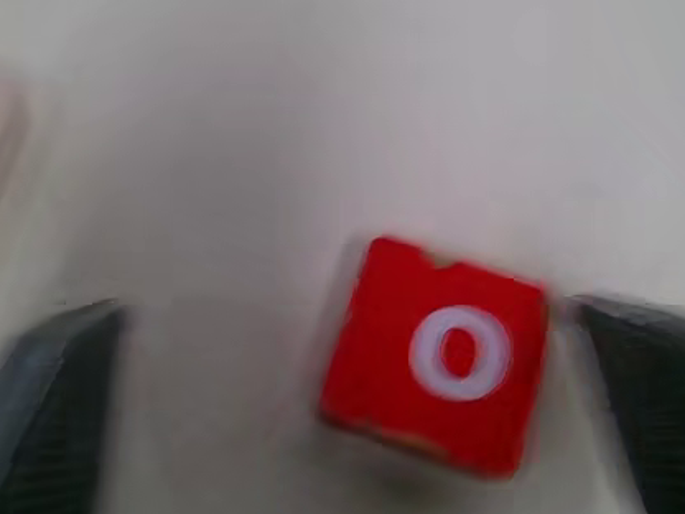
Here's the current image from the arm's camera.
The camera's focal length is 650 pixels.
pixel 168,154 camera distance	4.6 inches
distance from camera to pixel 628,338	3.4 inches
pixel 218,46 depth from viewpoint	5.0 inches
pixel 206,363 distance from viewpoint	4.1 inches
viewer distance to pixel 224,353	4.1 inches
